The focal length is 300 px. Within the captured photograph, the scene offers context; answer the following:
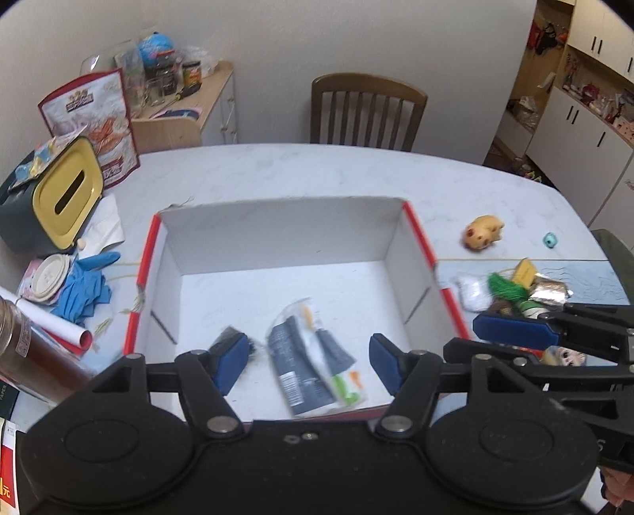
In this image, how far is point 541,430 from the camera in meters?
0.04

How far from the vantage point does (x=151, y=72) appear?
2.214 feet

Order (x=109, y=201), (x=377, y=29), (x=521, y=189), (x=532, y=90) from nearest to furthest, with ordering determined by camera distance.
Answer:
(x=109, y=201) < (x=521, y=189) < (x=377, y=29) < (x=532, y=90)

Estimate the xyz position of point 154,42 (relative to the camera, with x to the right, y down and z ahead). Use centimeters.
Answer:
(-52.8, -76.8, 66.1)

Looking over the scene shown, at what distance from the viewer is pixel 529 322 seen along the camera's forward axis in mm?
128

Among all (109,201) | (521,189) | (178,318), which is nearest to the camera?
(178,318)

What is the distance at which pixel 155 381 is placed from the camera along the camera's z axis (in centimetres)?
8.5

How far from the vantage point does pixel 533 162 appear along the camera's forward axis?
2.01 m

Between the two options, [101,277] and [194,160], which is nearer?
[101,277]

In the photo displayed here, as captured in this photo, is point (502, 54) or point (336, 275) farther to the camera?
point (502, 54)

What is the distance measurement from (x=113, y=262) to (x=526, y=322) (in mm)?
467

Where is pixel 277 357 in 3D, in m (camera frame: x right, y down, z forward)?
(-0.033, 0.085, 0.279)

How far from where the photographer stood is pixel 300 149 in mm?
560

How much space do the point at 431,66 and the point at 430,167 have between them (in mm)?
757

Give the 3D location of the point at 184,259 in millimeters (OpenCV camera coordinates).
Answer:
(-153, -13, 333)

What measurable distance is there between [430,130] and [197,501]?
1.45 m

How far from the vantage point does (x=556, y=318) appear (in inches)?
4.76

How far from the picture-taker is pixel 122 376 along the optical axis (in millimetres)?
76

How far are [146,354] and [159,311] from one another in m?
0.06

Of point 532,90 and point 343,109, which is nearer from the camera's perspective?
point 343,109

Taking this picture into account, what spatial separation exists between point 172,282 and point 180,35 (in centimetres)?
102.1

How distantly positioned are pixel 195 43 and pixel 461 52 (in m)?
1.05

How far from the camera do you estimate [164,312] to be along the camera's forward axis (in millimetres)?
273
